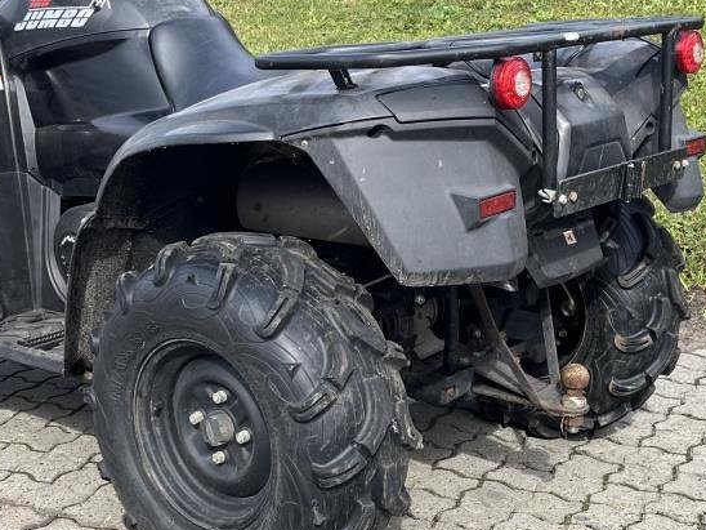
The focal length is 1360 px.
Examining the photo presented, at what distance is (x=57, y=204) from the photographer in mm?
4111

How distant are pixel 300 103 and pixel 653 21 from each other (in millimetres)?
995

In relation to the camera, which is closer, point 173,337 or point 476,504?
point 173,337

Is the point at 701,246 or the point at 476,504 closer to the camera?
the point at 476,504

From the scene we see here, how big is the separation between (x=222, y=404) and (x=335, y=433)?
1.31 feet

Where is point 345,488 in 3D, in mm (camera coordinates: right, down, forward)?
(-16, 477, 2929)

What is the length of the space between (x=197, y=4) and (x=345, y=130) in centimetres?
133

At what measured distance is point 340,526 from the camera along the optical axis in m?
2.98

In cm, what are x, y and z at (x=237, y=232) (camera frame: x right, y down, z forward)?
(-28, -8, 335)

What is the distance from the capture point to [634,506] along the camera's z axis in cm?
381

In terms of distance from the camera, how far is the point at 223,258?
3.09 metres

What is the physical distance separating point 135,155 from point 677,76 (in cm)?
143

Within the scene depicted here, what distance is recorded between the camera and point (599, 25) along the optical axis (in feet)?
10.8

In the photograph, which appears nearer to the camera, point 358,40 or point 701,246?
point 701,246

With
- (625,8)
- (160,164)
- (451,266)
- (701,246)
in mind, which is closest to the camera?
(451,266)

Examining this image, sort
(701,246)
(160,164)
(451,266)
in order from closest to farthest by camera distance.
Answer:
(451,266)
(160,164)
(701,246)

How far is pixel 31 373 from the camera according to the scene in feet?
16.3

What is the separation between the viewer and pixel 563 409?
350 centimetres

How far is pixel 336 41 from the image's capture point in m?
9.32

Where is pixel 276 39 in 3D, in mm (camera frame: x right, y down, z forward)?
(-545, -1599, 9642)

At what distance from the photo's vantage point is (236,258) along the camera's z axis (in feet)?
10.1

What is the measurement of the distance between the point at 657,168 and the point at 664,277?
605 millimetres

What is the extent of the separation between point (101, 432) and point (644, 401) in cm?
173
